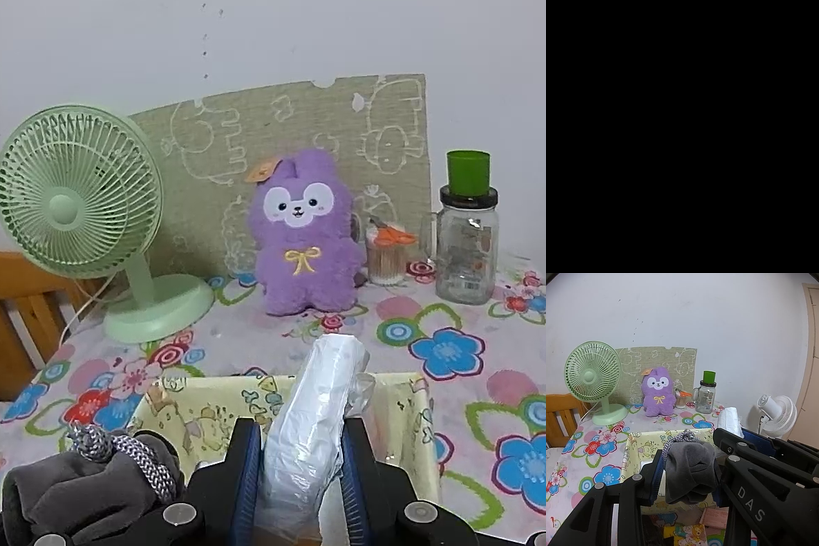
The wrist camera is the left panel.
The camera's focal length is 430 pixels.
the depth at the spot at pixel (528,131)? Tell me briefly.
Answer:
The camera is 0.518m from the spot at pixel (528,131).
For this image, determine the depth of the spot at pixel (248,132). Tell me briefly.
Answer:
Depth: 0.596m.
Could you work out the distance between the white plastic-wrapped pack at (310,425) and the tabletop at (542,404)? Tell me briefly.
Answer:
About 0.333m.
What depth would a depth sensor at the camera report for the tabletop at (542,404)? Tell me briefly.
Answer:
Around 0.324m.
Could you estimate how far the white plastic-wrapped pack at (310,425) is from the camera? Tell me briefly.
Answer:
Maybe 0.107m.
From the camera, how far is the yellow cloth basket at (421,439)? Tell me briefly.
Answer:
0.214m.
